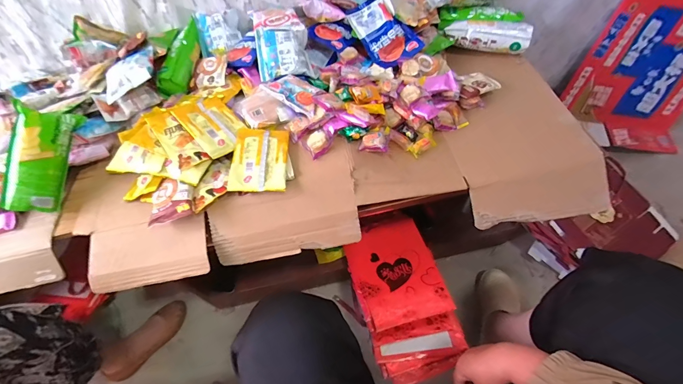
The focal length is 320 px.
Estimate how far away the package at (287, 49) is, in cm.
75.4
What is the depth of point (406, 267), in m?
0.791
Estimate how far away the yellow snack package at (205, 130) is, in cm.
64.6
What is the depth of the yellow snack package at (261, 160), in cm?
60.9
